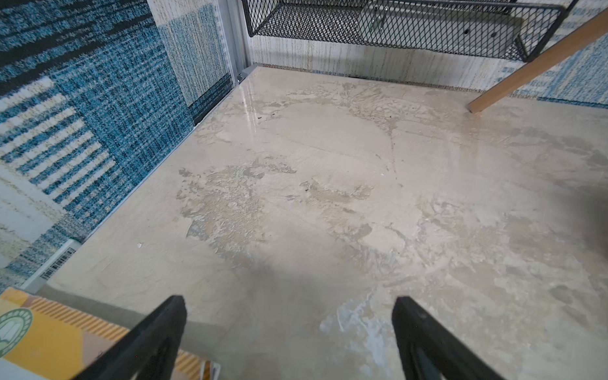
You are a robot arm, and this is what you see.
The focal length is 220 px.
How much distance separates the camera from the spot at 386,45? Roughly is fine. Spell it out. Answer: twenty-six centimetres
For the spot at 109,143 and the spot at 290,5, whose distance to the camera is larger? Answer: the spot at 290,5
Is it the case that the spot at 500,13 lies farther from the camera than the spot at 475,249? Yes or no? Answer: yes
Depth of the spot at 302,9 from the viewer? Roughly is fine. Spell it out. Answer: twenty-nine centimetres
the camera and the spot at 304,130 less than 20 centimetres apart? Yes or no? Answer: no
